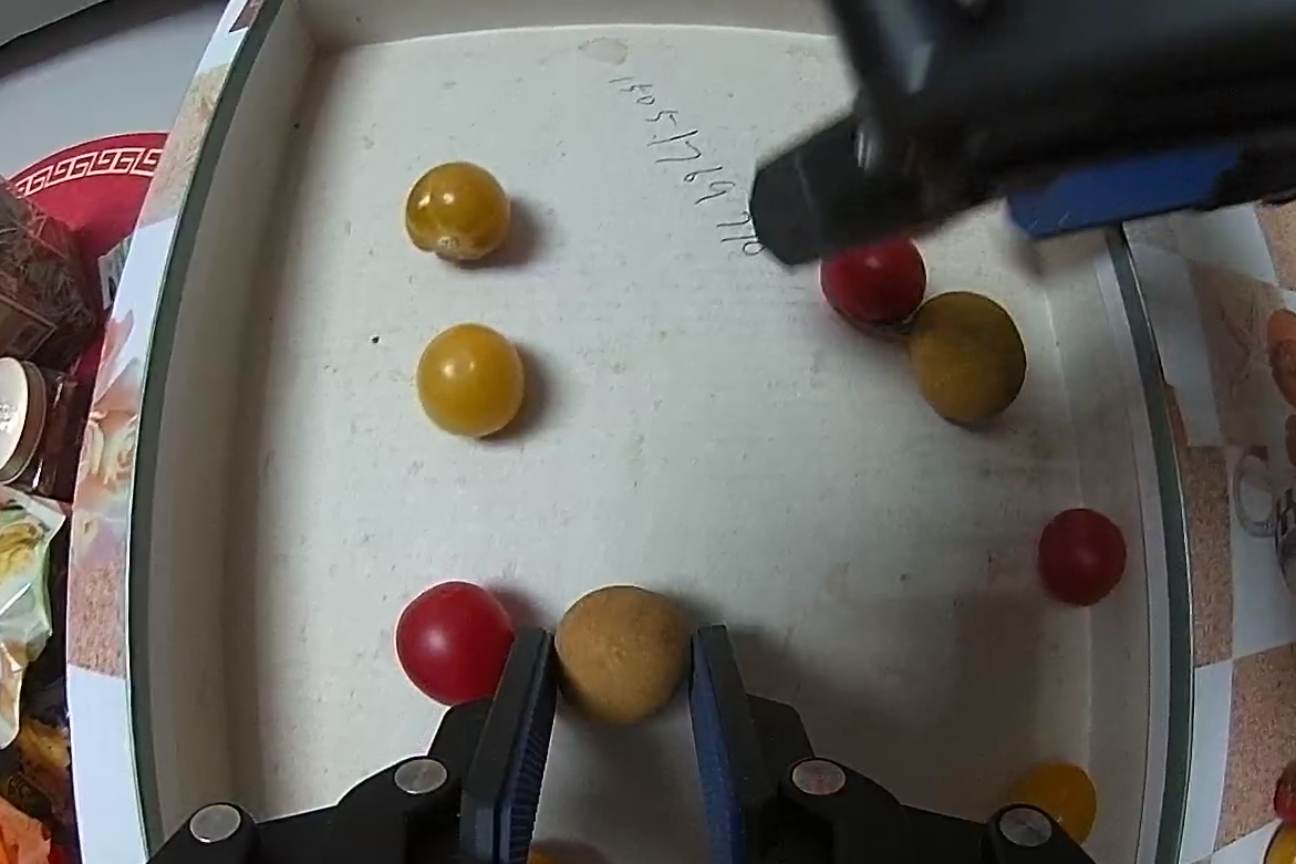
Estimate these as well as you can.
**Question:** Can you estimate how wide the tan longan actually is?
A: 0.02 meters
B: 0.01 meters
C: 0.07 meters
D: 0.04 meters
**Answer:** A

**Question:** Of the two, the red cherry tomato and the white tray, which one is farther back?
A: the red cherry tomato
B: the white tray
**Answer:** B

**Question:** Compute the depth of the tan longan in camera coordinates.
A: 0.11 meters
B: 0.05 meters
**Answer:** A

